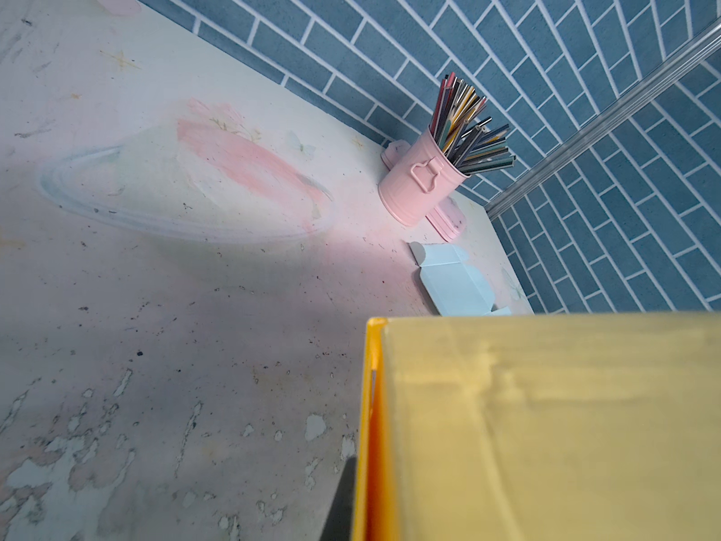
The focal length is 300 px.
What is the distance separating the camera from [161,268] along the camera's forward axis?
0.782 ft

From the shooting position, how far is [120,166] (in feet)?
0.859

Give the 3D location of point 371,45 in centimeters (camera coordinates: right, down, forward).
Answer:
(1.9, -32.4, 50.1)

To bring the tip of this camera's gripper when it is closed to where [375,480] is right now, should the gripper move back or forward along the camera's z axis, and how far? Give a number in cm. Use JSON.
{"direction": "back", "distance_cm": 2.1}

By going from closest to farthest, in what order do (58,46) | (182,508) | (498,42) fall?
(182,508), (58,46), (498,42)

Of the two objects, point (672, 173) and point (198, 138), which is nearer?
point (198, 138)

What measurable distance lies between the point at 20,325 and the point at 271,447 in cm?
16.3

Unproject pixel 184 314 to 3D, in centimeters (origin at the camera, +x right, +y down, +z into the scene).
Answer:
(-13.2, 3.2, 23.1)

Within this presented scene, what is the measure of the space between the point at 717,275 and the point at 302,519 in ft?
2.630

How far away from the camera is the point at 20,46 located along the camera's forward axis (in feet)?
0.874

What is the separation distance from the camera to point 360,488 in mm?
68

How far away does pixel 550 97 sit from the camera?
0.657 m

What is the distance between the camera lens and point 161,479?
0.174 meters

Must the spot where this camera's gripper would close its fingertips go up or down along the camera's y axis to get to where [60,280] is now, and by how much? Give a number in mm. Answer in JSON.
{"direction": "up", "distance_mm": 52}

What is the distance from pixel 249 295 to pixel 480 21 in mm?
537

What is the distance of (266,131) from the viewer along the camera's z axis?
16.10 inches

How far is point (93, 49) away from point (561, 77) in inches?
29.24

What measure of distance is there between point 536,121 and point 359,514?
2.737 feet

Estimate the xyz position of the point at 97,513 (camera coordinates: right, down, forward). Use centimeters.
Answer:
(-13.8, 11.9, 15.3)

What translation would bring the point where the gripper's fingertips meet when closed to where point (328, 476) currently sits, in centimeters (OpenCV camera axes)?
(-2.7, 9.5, 14.1)

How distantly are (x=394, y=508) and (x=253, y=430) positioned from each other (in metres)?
0.191

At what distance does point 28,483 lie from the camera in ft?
0.477

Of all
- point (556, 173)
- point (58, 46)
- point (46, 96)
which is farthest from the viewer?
point (556, 173)

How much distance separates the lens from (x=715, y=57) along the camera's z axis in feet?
2.017

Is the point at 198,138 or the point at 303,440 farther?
the point at 198,138

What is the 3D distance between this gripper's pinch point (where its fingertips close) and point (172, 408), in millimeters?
165

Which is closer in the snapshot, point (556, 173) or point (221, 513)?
point (221, 513)
